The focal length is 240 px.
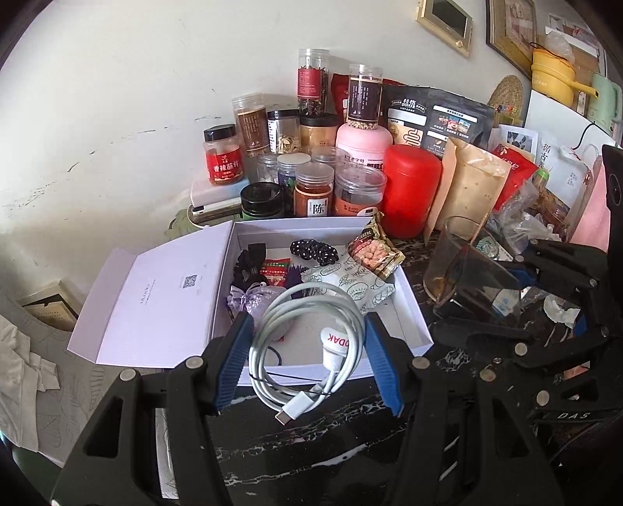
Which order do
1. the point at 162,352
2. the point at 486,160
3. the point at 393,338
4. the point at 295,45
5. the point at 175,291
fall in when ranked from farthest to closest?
the point at 295,45 → the point at 486,160 → the point at 175,291 → the point at 162,352 → the point at 393,338

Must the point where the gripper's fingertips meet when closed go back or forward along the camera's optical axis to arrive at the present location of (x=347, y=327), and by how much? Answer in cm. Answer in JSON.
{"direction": "back", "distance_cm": 1.8}

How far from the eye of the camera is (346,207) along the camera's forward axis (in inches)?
14.92

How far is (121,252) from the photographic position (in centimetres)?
36.2

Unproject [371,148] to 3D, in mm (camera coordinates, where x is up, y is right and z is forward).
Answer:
(180, 111, 384)

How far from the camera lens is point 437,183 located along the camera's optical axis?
35.8cm

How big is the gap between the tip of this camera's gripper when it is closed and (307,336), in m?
0.165

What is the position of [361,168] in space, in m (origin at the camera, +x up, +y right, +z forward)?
(0.142, 0.093, 0.391)

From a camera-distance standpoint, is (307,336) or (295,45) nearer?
(307,336)

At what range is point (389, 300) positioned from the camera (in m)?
0.318

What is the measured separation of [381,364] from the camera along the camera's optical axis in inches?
3.39

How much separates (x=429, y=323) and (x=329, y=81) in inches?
18.28

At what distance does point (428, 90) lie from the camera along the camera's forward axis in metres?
0.342

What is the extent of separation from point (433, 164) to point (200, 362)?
0.405 meters

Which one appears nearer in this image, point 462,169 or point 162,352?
point 162,352

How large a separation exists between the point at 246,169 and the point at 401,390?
463 millimetres

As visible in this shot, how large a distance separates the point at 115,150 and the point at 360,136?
1.583ft

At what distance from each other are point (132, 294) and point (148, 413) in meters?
0.333

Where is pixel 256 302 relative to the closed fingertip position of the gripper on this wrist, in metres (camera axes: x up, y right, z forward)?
(-0.022, -0.057, 0.125)

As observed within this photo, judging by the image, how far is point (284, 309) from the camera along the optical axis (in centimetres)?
11.8

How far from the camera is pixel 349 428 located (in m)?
0.198

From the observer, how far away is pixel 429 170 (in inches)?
13.21

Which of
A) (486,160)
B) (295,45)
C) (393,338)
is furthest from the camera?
(295,45)

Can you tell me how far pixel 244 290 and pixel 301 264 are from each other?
0.103 meters

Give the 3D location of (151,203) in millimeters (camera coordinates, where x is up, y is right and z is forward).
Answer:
(104, -347, 440)

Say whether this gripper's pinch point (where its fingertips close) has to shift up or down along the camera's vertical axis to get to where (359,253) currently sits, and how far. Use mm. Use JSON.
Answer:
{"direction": "up", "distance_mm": 30}
